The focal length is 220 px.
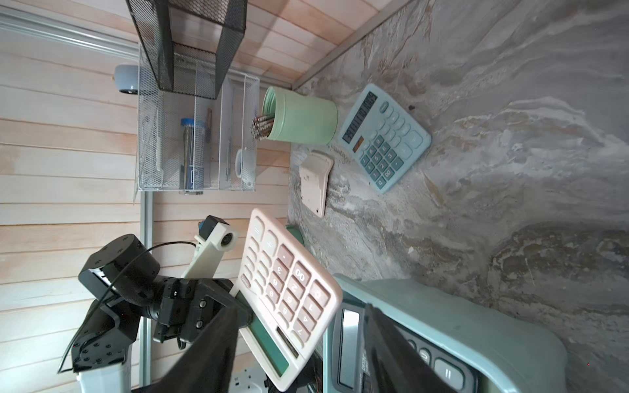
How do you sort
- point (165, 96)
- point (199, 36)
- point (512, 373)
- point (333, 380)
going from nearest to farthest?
point (512, 373) < point (333, 380) < point (199, 36) < point (165, 96)

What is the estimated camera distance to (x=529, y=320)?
23.0 cm

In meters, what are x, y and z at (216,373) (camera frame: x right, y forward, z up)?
(-0.029, 0.075, -0.057)

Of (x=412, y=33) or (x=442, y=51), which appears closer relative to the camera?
(x=442, y=51)

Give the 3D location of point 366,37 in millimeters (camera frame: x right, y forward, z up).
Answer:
(130, 443, 294)

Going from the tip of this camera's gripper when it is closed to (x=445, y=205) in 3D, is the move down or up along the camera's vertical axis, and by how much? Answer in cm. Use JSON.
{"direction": "up", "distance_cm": 3.5}

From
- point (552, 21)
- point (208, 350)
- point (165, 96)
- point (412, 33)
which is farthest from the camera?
point (165, 96)

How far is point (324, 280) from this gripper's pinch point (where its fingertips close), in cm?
8.3

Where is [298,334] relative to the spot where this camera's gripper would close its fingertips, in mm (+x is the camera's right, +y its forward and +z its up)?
(-4, 104, -68)

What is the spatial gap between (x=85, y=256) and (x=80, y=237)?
0.169 ft

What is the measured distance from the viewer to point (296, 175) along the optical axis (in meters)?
0.731

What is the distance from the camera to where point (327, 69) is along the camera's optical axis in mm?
569

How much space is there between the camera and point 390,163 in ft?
1.222

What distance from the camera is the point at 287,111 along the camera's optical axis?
468mm

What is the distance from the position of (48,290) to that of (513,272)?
0.979 meters

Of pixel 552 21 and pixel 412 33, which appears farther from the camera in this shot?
pixel 412 33

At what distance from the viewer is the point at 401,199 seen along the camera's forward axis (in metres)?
0.370

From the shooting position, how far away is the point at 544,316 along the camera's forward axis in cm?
22.0

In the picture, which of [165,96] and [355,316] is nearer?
[355,316]

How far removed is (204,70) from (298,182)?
1.262 feet

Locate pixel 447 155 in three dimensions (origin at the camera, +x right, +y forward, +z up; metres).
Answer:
(0.201, 0.304, 0.050)

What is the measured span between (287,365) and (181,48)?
2.128 feet

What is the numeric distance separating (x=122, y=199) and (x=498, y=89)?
84.6 centimetres

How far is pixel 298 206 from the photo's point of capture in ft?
2.345

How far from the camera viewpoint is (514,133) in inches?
9.44

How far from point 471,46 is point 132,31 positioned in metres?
0.720

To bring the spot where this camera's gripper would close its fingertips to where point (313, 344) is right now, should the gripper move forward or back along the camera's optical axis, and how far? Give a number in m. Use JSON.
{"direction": "forward", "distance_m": 0.096}
